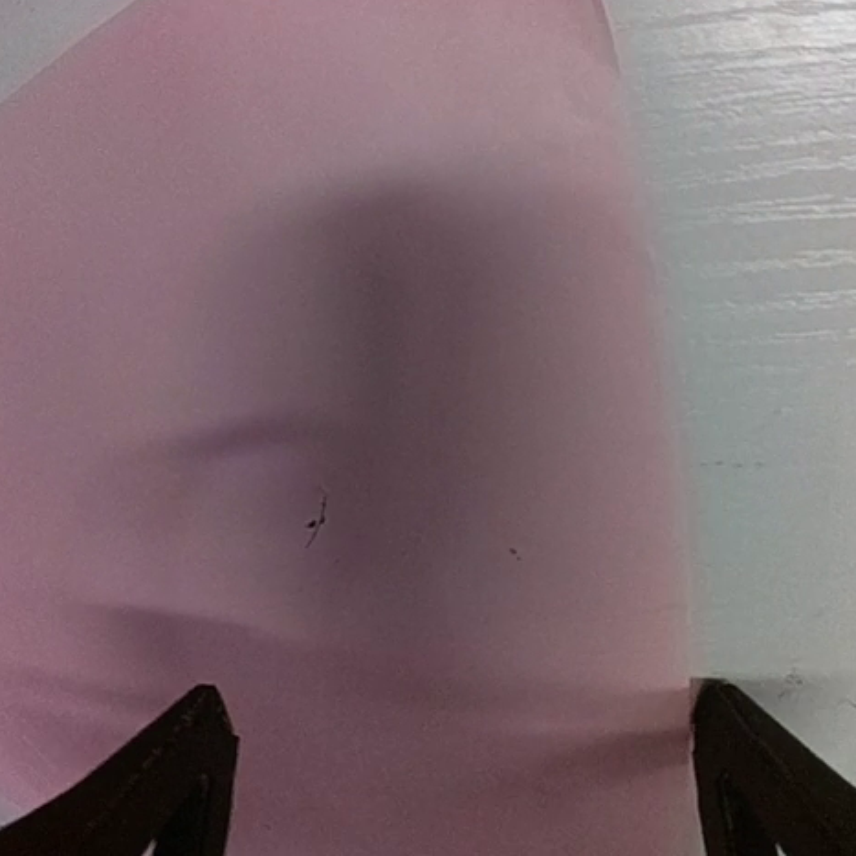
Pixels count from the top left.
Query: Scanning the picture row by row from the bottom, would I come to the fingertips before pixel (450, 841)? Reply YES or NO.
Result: NO
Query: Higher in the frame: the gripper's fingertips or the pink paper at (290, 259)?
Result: the pink paper at (290, 259)
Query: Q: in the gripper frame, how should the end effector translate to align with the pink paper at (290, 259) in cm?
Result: 2.4cm left; 7.1cm up
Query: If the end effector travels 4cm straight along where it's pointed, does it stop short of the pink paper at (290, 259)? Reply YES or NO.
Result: NO
